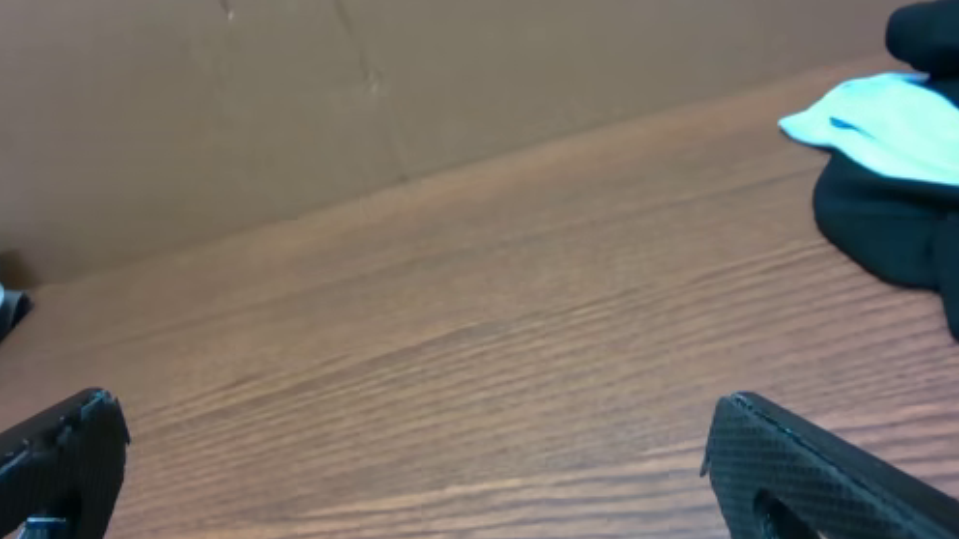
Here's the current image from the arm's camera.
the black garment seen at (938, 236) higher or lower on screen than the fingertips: higher
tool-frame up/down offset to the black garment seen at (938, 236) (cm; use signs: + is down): 8.2
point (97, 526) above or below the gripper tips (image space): below
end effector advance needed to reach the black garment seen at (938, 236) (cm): 21.3
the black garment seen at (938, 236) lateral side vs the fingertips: right
